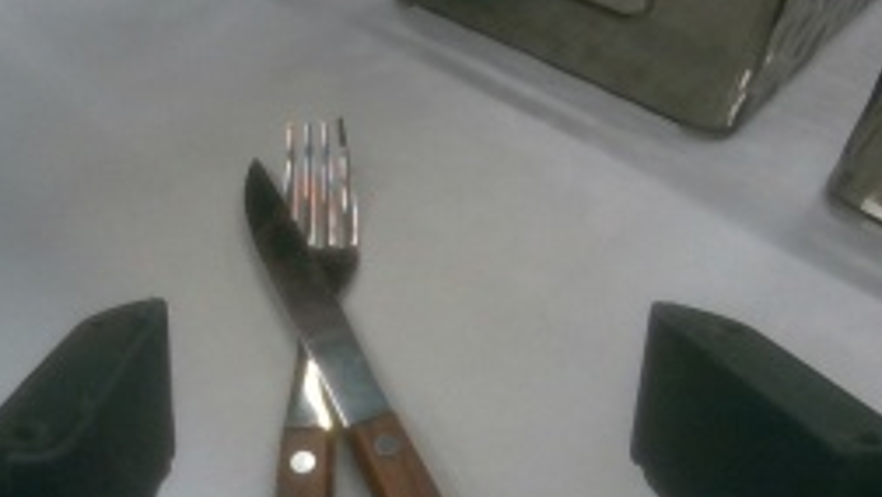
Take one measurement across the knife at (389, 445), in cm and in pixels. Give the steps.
Actual size ~ 1.3 cm
Opposite edges: (358, 461), (408, 436)
Apparent size = sqrt((408 - 358)**2 + (461 - 436)**2) = 56 px
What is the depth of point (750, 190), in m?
0.23
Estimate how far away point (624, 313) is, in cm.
20.8
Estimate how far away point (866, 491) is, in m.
0.07
